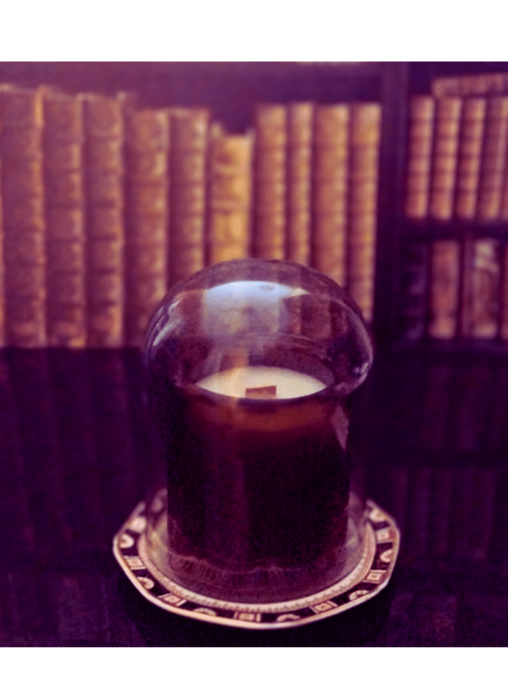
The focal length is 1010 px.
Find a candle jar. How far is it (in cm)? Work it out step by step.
Location: (255, 430)
Edges: (253, 600), (258, 262)
Apparent size = sqrt((258 - 253)^2 + (600 - 262)^2) = 338 px
Actual size: about 15.5 cm
Distance from the camera = focal length * actual size / apparent size = 1010 * 15.5 / 338 = 46.3 cm
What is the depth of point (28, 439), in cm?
64.8
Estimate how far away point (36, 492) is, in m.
0.572
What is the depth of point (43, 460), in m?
0.615
